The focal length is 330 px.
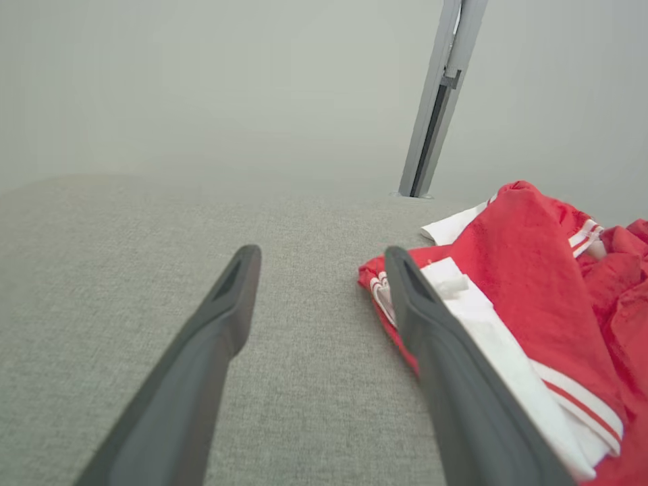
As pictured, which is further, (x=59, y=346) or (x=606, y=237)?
(x=606, y=237)

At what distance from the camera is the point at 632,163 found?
0.69 metres

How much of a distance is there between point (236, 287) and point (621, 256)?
300mm

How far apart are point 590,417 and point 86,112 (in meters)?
0.88

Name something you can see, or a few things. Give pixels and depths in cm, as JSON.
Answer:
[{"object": "garment", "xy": [543, 283], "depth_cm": 21.2}]

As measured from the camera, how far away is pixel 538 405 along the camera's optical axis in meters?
0.16

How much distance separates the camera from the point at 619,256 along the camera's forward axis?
24.5 centimetres

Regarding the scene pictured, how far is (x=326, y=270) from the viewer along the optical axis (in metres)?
0.28

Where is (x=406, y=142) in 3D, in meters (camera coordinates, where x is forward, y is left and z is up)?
(0.686, -0.175, 0.213)

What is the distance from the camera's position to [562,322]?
0.19 m

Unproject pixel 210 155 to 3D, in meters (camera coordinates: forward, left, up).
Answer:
(0.708, 0.242, 0.189)

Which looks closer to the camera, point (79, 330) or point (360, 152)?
point (79, 330)

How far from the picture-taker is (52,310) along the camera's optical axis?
22.4 centimetres

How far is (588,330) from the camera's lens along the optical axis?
0.605 ft

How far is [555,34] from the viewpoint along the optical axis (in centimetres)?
56.5

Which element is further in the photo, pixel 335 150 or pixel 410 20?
pixel 335 150

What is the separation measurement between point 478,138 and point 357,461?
68.7 centimetres

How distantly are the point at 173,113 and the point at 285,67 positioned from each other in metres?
0.25
